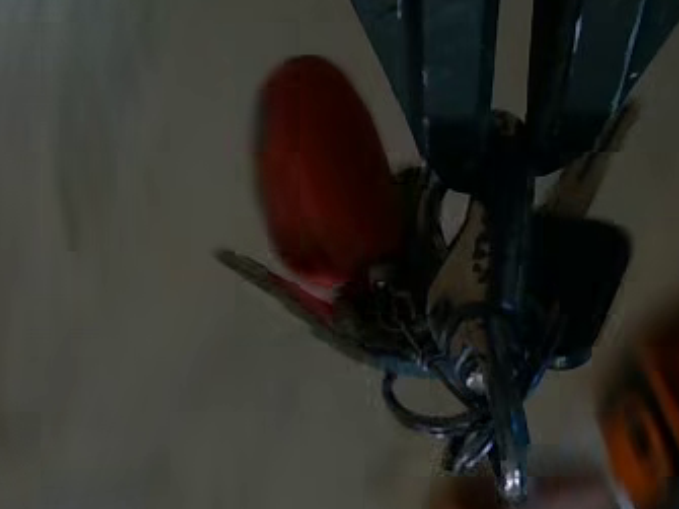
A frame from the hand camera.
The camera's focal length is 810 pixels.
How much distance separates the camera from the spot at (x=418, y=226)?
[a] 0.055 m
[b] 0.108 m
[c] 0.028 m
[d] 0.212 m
[b]
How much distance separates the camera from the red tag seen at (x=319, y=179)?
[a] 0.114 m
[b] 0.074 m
[a]
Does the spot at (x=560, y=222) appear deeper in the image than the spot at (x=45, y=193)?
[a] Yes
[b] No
[b]
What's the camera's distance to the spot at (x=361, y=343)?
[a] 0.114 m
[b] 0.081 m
[a]
